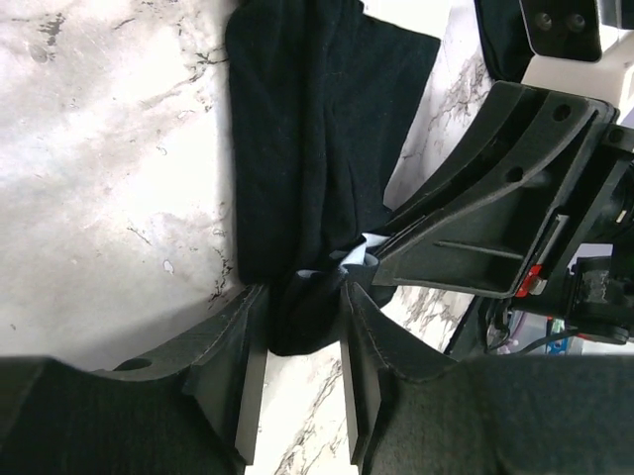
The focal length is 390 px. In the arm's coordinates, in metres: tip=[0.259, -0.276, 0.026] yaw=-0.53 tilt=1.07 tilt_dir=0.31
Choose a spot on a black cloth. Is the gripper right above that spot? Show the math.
Black cloth: at (507, 49)
Where the gripper would land: (299, 290)
Error right in the picture ≈ 0.266 m
Error up in the picture ≈ 0.152 m
Picture right, in the arm's axes = (cos(yaw), sin(yaw)) = (cos(-0.53), sin(-0.53)) = (0.863, -0.506)
Picture up, in the arm's axes = (-sin(yaw), cos(yaw)) = (0.506, 0.863)
Move = error right × picture right + error up × picture up = 0.266 × (0.863, -0.506) + 0.152 × (0.506, 0.863) = (0.306, -0.003) m
Target = tip + move = (0.259, -0.276) + (0.306, -0.003) = (0.565, -0.279) m
Length of the move = √(0.306² + (-0.003)²) = 0.306 m
Lined up (within 0.02 m)? 0.306 ≥ 0.02, so no
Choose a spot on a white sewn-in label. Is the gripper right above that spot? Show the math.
White sewn-in label: at (426, 17)
Where the gripper would land: (299, 290)
Error right in the picture ≈ 0.113 m
Error up in the picture ≈ 0.133 m
Picture right, in the arm's axes = (cos(yaw), sin(yaw)) = (cos(-0.53), sin(-0.53)) = (0.863, -0.506)
Picture up, in the arm's axes = (-sin(yaw), cos(yaw)) = (0.506, 0.863)
Move = error right × picture right + error up × picture up = 0.113 × (0.863, -0.506) + 0.133 × (0.506, 0.863) = (0.165, 0.058) m
Target = tip + move = (0.259, -0.276) + (0.165, 0.058) = (0.424, -0.218) m
Length of the move = √(0.165² + 0.058²) = 0.175 m
Lined up (within 0.02 m)? 0.175 ≥ 0.02, so no
